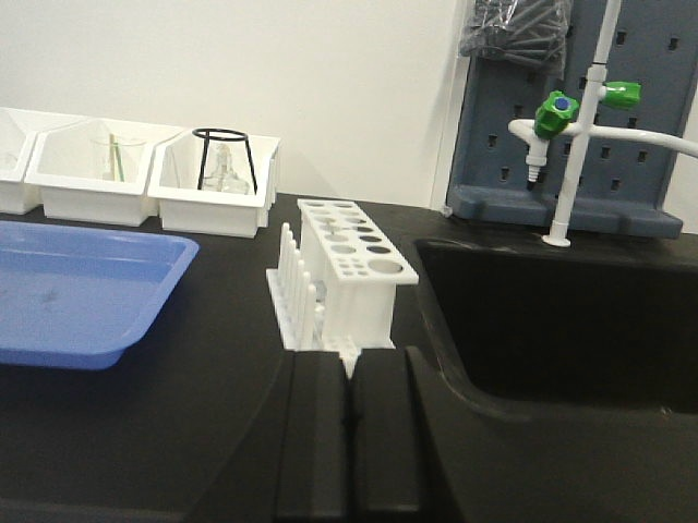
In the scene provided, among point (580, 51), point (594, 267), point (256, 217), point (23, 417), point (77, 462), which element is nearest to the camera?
point (77, 462)

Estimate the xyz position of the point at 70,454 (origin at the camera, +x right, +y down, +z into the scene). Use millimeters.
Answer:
(-182, 135, 357)

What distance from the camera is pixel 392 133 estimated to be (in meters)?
0.997

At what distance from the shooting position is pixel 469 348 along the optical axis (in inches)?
35.12

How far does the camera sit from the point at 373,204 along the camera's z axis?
1.024 m

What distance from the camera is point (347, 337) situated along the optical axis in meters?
0.486

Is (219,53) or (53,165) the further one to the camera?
(219,53)

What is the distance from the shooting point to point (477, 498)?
7.0 centimetres

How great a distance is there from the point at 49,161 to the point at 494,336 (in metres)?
0.715

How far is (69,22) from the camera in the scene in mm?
927

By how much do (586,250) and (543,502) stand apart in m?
0.893

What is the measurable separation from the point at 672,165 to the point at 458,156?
0.387 metres

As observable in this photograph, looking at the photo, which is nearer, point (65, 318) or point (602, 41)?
point (65, 318)

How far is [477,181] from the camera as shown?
100.1 centimetres

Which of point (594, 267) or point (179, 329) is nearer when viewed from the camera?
point (179, 329)

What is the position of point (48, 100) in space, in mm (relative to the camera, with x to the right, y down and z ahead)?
(-536, -264, 971)

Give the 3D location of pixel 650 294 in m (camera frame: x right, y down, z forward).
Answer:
(0.476, 0.073, 0.867)

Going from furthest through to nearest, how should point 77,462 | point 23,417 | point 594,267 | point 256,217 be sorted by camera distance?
point 594,267
point 256,217
point 23,417
point 77,462

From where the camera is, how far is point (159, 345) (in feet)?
1.599

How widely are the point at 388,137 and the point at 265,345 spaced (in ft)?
1.950

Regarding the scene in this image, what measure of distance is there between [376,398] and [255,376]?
1.234 ft

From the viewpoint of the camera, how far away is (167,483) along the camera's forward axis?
344 mm

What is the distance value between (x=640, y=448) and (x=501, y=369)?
483mm
